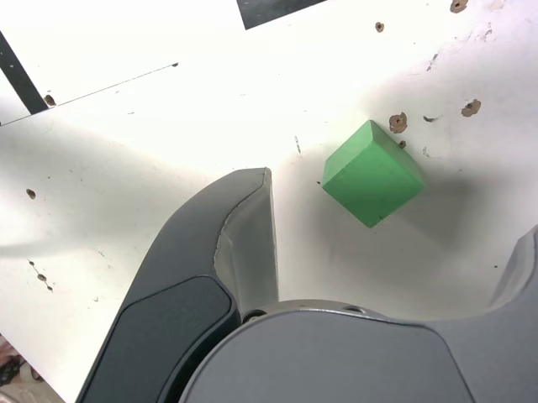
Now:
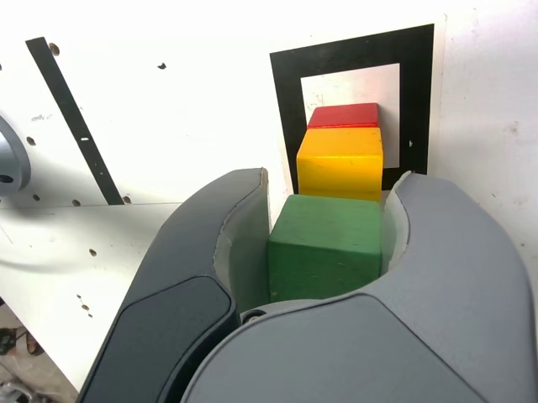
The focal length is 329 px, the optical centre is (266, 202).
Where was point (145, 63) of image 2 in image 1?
out of view
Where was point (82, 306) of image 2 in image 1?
[38, 276]
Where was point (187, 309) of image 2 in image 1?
on the gripper
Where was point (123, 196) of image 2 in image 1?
[44, 96]
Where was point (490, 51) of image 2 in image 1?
out of view
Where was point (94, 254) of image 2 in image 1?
[33, 196]
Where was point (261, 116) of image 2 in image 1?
out of view
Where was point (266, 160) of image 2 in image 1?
out of view
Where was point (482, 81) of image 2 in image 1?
out of view
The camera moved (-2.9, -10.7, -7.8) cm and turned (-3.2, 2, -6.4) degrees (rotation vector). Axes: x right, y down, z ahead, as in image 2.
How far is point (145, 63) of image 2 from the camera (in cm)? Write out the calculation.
Same point in image 1: out of view, so can't triangulate
Depth by eye ~ 23.8 cm
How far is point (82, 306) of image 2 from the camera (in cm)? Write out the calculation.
Same point in image 1: (38, 276)
Lens distortion: small
With the camera's turn undone = (38, 276) rotated by (3.2, -2, 6.4) degrees = (17, 232)
Disparity in y = 232 - 306 = -74 px
Pixels from centre = 232 - 202 = 30 px
Depth = (focal length * move down - pixels from centre * move ahead) / disparity = (329 * (-10.7) - 30 * (-7.8)) / (-74) = (-3520.3 - (-234)) / (-74) = -3286.3 / (-74) = 44.4 cm
